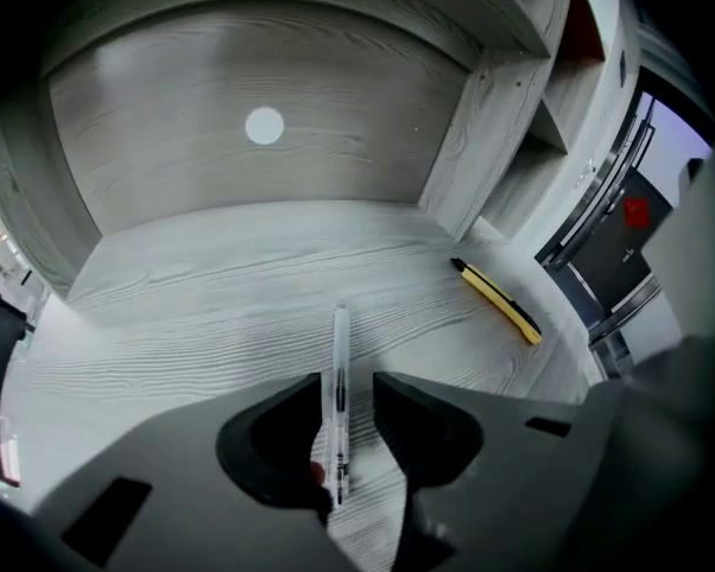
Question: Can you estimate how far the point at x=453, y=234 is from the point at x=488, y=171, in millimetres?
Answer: 122 millimetres

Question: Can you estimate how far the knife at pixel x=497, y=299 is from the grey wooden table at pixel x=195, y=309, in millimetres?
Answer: 342 millimetres

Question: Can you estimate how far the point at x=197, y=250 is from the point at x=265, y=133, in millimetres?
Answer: 175 millimetres

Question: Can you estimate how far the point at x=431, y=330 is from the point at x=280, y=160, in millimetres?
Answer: 292 millimetres

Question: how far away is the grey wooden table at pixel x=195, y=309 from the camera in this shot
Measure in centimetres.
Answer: 12.8 centimetres

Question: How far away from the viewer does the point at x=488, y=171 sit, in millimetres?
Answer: 210 millimetres

